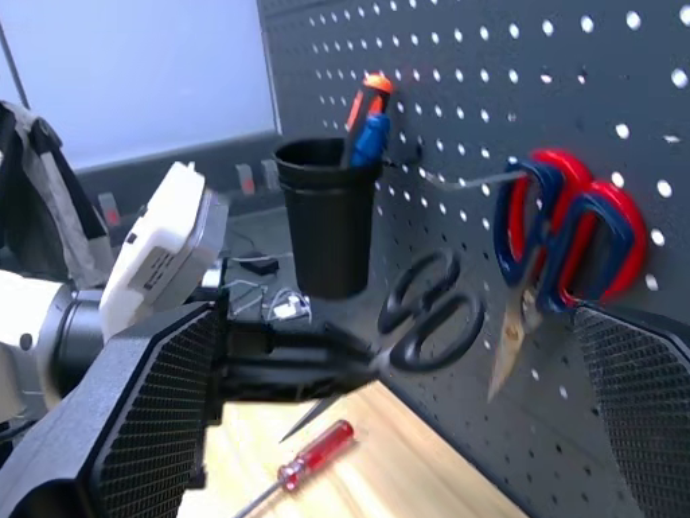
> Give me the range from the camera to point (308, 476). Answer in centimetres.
46.6 cm
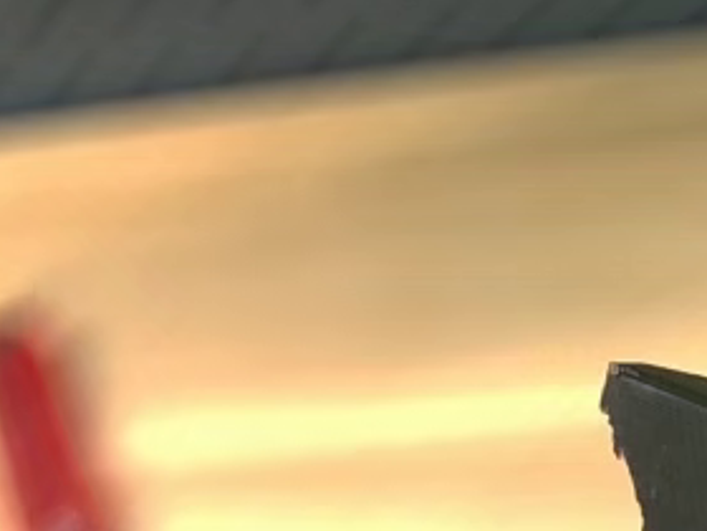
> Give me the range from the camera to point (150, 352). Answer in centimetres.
23.8 cm
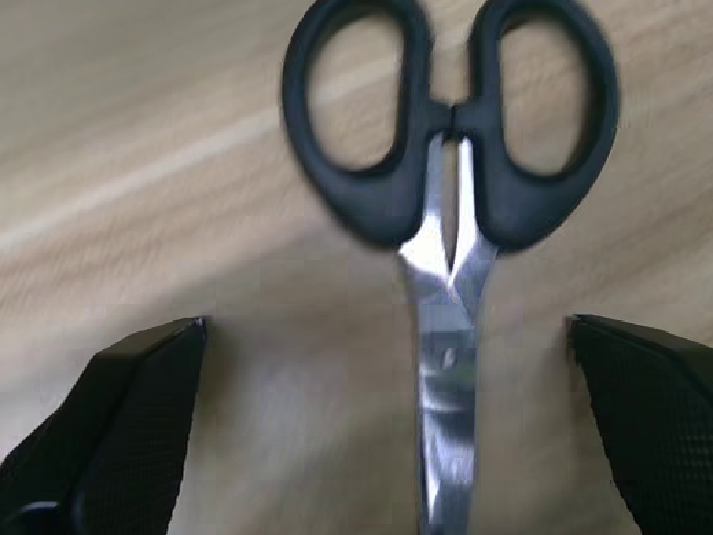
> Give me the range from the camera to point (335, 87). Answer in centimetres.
10.5 cm
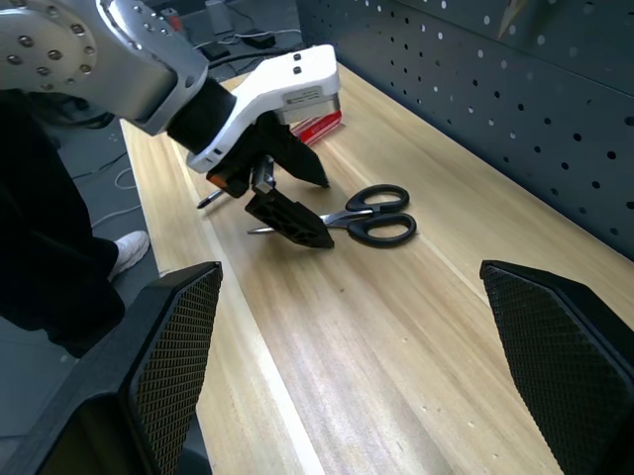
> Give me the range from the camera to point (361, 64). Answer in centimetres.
46.0 cm
